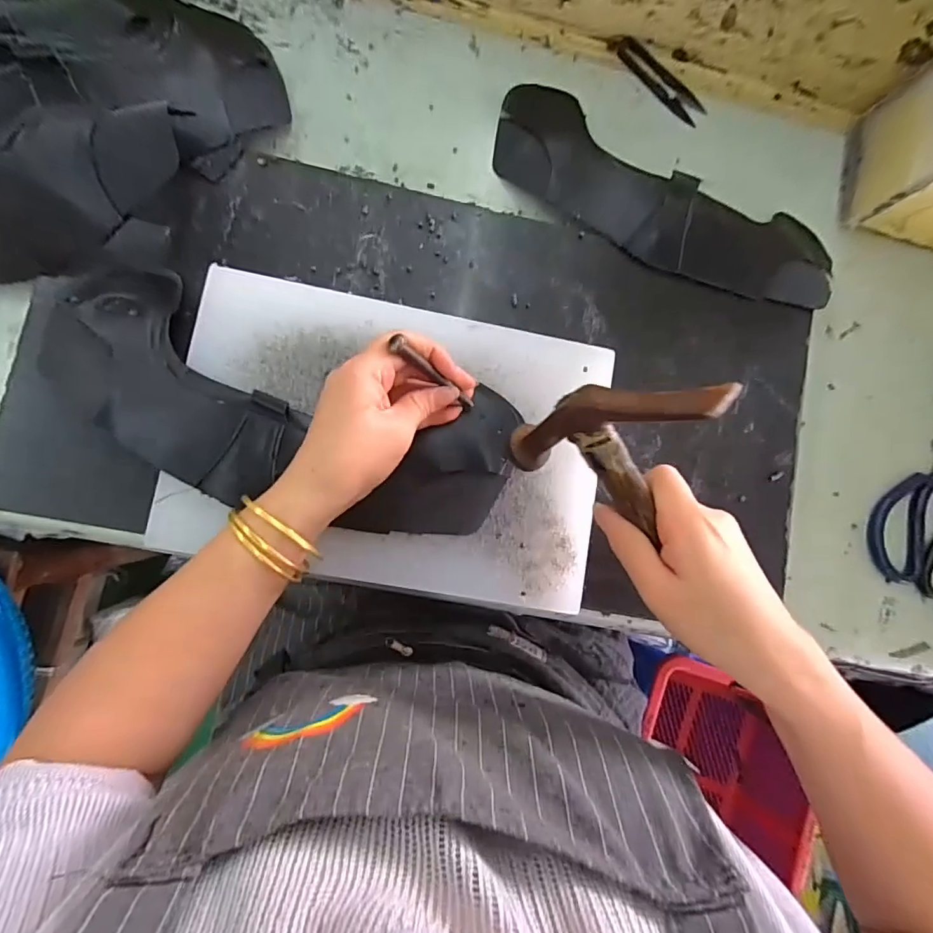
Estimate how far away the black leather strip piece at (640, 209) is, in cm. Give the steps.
Edge pixels: (498, 118), (829, 299)
Actual size: about 32.3 cm
Size in pixels = sqrt((829 - 498)^2 + (299 - 118)^2) = 377 px
Focal length: about 480 px
Depth = focal length * actual size / size in pixels = 480 * 32.3 / 377 = 41.1 cm
